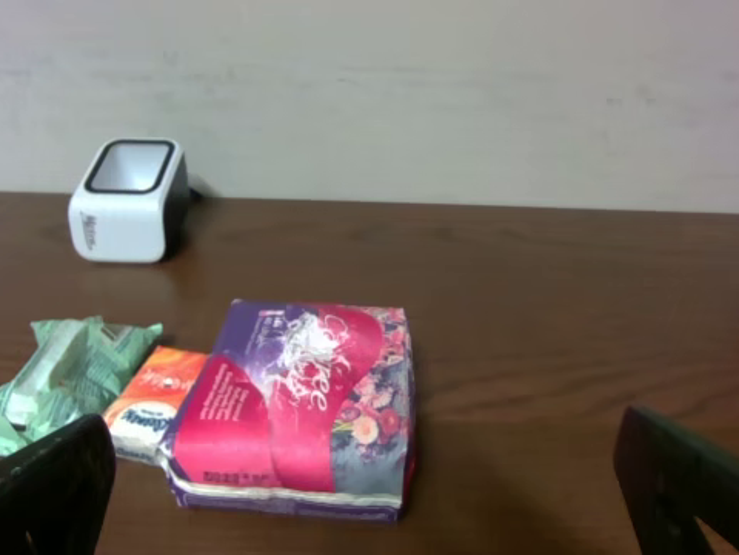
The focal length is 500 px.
To get my fingers lined up with the green packet, which way and how far do I move sideways? Round it. left: 16 centimetres
What's the camera depth reading for the green packet? Round it. 29 centimetres
